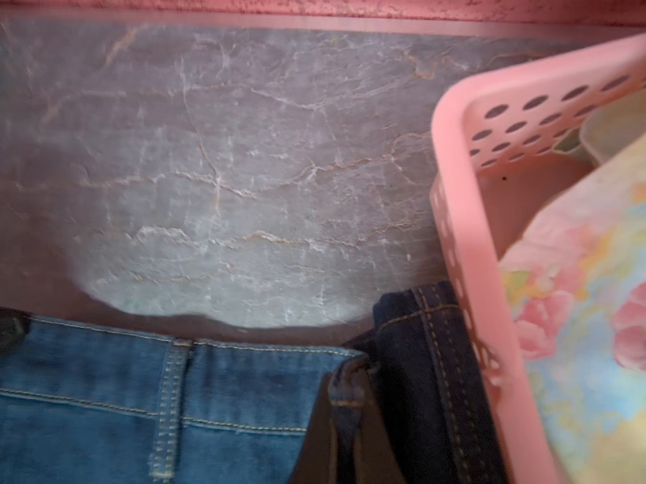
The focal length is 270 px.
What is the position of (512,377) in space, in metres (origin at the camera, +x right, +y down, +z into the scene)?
(0.056, 0.037, 0.077)

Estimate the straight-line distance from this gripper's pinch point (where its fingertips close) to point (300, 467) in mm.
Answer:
37

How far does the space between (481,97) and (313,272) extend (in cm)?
12.3

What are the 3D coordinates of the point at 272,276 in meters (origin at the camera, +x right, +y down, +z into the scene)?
(-0.032, 0.020, 0.180)

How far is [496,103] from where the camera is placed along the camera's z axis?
9.8 cm

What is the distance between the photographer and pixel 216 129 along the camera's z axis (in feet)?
0.679

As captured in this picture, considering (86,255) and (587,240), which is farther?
(86,255)

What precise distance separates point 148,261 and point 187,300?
0.134ft

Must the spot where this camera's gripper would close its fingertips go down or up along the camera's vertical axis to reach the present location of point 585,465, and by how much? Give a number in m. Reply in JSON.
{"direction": "down", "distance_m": 0.046}

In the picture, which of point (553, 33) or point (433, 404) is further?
point (553, 33)

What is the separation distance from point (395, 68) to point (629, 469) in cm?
24.1

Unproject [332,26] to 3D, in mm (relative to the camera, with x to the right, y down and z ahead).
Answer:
(8, -156, 208)

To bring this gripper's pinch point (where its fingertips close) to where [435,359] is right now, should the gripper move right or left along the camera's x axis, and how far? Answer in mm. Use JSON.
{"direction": "right", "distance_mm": 35}

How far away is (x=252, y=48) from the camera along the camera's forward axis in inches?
8.44

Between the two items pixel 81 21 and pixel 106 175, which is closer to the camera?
pixel 106 175

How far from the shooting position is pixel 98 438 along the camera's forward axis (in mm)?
160

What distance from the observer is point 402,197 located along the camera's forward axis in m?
0.173

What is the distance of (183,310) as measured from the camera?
0.186 metres

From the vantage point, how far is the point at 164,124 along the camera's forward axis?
21.6cm

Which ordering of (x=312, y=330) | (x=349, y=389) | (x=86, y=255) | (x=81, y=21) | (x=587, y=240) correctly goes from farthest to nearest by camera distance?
(x=81, y=21), (x=86, y=255), (x=312, y=330), (x=587, y=240), (x=349, y=389)

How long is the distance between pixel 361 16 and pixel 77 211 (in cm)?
25.7

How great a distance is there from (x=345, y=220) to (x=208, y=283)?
0.099 meters

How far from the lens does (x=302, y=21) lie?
0.699 ft

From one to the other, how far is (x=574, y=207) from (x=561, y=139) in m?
0.053

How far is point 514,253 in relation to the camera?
11.3cm

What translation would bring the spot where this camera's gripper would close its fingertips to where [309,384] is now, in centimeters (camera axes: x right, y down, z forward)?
(-1.3, 2.3, 5.3)

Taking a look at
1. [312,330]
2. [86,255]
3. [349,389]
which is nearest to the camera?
[349,389]
